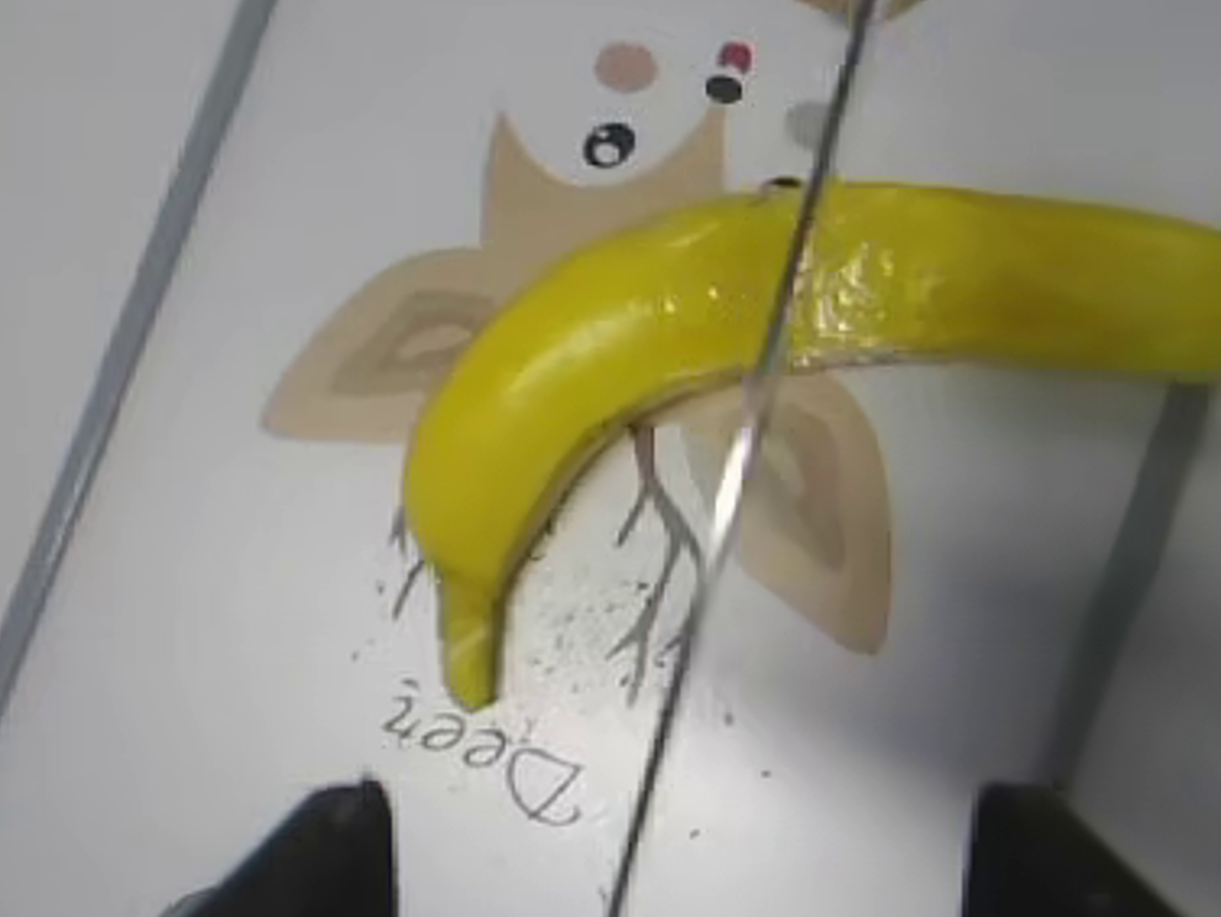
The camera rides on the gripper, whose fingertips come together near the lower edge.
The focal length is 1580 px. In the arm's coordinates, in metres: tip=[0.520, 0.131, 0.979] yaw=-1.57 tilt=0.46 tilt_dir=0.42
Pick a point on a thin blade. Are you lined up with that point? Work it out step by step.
Thin blade: pixel (727, 500)
Going straight down, the gripper lands at: (860, 708)
Error right in the image ~ -0.027 m
Error up in the image ~ 0.041 m
Image right, in the arm's axes = (cos(yaw), sin(yaw)) = (cos(-1.57), sin(-1.57)) = (0.001, -1.000)
Image up, in the arm's axes = (-sin(yaw), cos(yaw)) = (1.000, 0.001)
Move = error right * image right + error up * image up = -0.027 * (0.001, -1.000) + 0.041 * (1.000, 0.001) = (0.041, 0.027) m
Target = tip + move = (0.520, 0.131) + (0.041, 0.027) = (0.561, 0.158) m
Distance to move = sqrt(0.041**2 + 0.027**2) = 0.049 m
Lined up (within 0.02 m)? 0.049 >= 0.02, so no
